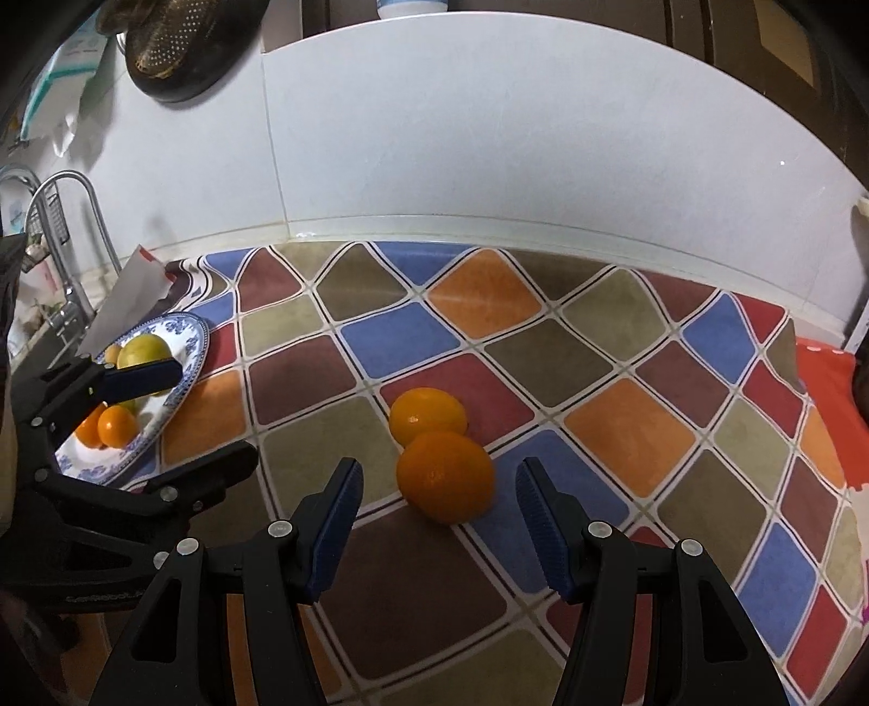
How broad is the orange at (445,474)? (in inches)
about 1.6 in
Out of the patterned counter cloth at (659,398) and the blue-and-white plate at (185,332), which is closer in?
the patterned counter cloth
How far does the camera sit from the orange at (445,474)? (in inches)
about 4.8 in
